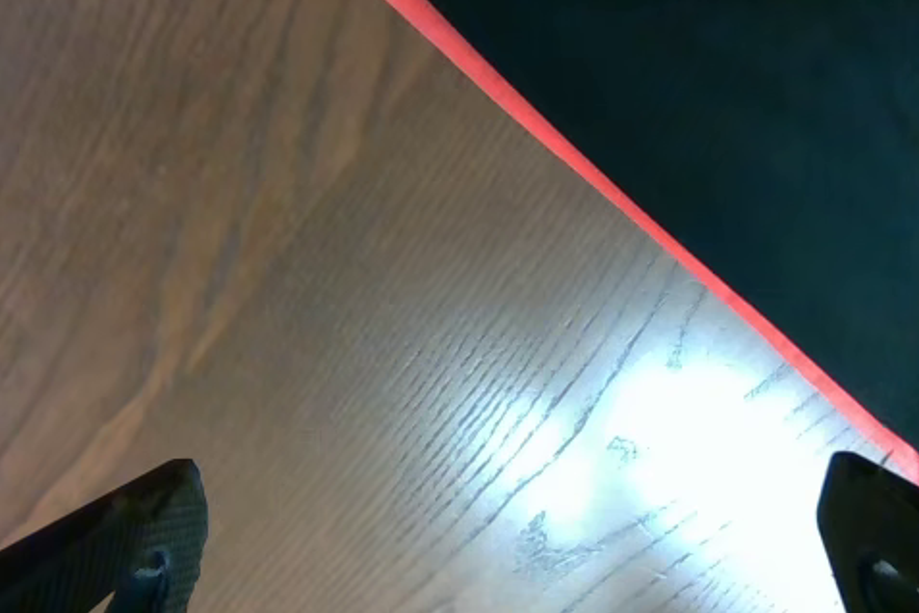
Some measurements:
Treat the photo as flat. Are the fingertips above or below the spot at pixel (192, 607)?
above
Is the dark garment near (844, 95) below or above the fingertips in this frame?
above
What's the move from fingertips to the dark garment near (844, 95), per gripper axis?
right: 14.1 centimetres, then up: 3.3 centimetres, then forward: 19.9 centimetres
